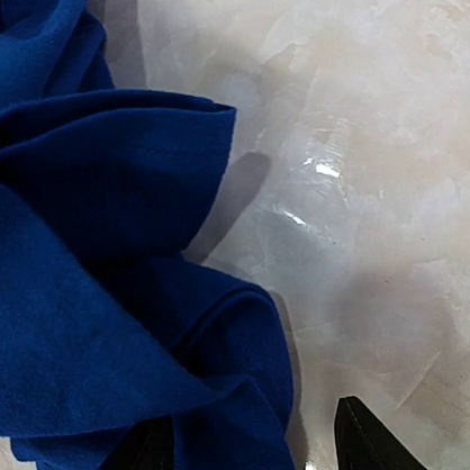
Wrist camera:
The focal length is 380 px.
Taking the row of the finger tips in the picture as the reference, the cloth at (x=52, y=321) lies above it.
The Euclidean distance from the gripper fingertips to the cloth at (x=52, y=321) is 0.059 metres.
